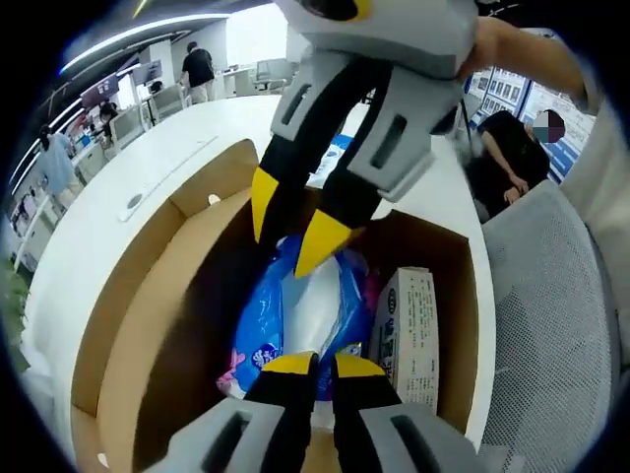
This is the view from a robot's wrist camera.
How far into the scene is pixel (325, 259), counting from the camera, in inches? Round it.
~4 in
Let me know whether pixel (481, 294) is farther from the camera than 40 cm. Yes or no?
no
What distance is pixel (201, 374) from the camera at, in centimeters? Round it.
~10 cm
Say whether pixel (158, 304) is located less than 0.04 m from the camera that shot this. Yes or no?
no
